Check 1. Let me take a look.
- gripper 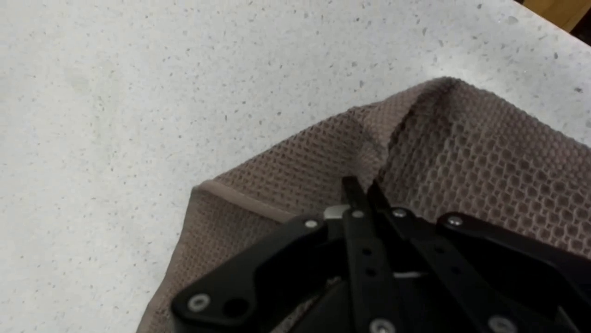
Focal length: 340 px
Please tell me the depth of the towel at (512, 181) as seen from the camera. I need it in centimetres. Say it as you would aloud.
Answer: Fifteen centimetres.
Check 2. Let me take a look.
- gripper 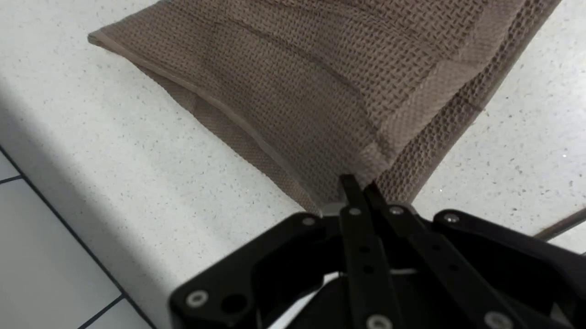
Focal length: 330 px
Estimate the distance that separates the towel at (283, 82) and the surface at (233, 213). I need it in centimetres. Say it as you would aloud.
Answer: Seventeen centimetres.
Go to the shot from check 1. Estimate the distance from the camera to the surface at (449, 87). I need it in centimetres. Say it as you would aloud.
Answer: Sixteen centimetres.
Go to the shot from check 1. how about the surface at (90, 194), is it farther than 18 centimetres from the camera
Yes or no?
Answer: Yes.
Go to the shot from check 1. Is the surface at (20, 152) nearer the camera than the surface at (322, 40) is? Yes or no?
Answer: No.
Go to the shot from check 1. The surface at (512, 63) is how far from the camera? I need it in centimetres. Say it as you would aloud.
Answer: Sixteen centimetres.
